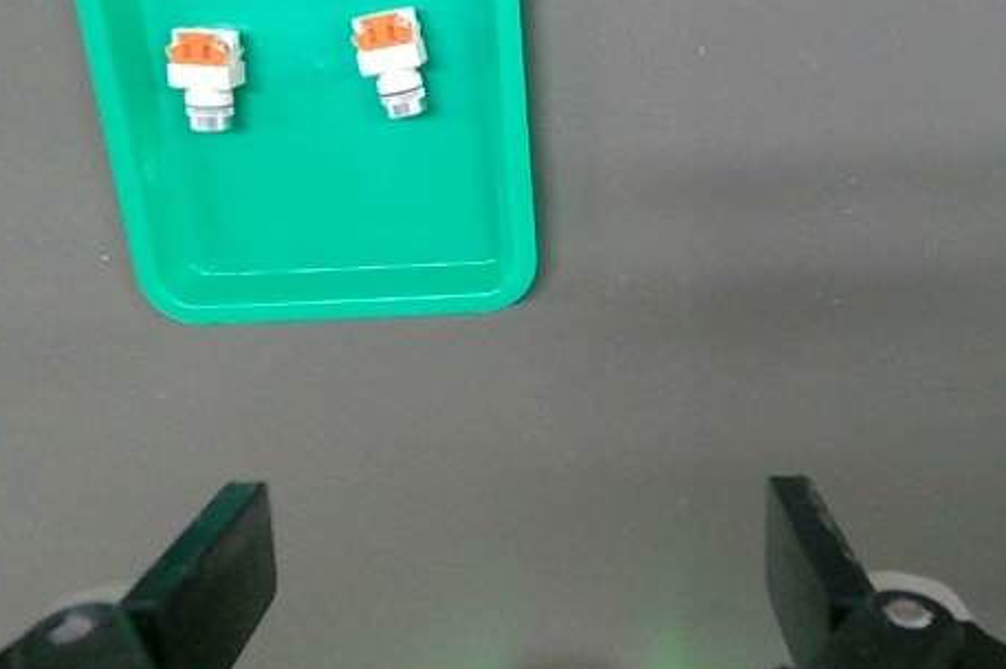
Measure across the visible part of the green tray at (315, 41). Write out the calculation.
Real size ≈ 26.3 cm
Edges: (89, 57), (520, 27)
Apparent size = √((520 − 89)² + (57 − 27)²) = 432 px
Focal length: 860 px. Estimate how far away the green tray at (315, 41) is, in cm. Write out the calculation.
Distance from the camera = focal length × real size ÷ apparent size = 860 × 26.3 ÷ 432 = 52.4 cm
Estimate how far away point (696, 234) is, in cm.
57.5
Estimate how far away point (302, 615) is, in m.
0.67
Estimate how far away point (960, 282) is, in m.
0.58
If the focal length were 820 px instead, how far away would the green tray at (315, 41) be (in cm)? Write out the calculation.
Distance from the camera = focal length × real size ÷ apparent size = 820 × 26.3 ÷ 432 = 49.9 cm
